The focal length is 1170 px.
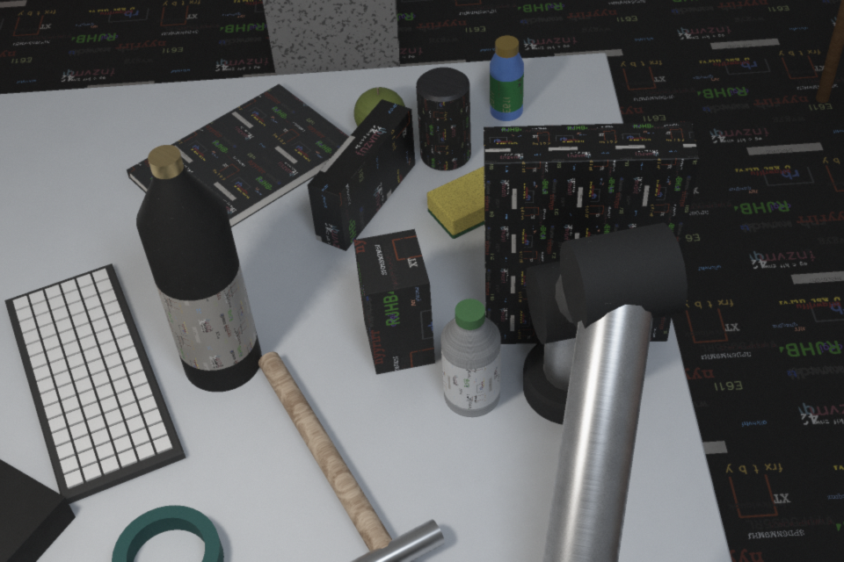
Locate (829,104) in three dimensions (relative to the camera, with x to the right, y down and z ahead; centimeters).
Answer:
(91.4, -39.8, 261.6)

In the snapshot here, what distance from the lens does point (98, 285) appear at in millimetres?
1373

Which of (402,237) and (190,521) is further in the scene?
(402,237)

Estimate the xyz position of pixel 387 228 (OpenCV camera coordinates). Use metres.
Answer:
(-0.043, -0.064, 1.437)

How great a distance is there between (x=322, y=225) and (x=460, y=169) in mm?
212

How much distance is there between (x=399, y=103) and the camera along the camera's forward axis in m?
1.514

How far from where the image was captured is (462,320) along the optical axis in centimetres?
115.1

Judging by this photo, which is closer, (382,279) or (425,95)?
(382,279)

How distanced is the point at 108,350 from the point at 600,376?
0.616 m

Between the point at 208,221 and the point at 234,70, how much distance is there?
176.0cm

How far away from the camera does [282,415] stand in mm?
1258

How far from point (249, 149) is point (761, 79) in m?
1.565

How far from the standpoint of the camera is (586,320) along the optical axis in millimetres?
946

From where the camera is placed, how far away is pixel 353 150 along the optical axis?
4.572 ft

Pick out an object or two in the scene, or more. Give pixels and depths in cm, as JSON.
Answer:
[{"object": "box", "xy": [576, 200], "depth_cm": 113.7}]

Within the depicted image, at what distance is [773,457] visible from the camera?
2.013 m

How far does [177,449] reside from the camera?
3.999 feet

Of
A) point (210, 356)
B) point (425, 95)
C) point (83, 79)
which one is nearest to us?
point (210, 356)
